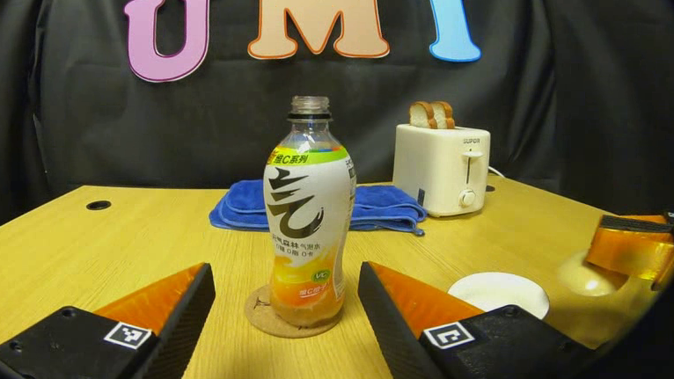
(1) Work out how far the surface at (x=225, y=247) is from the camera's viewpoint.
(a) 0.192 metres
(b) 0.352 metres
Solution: (b) 0.352 metres
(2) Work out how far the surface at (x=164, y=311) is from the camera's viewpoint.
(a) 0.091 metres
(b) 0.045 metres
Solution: (a) 0.091 metres
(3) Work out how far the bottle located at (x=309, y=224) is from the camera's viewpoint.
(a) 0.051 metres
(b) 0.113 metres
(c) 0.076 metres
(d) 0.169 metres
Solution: (d) 0.169 metres
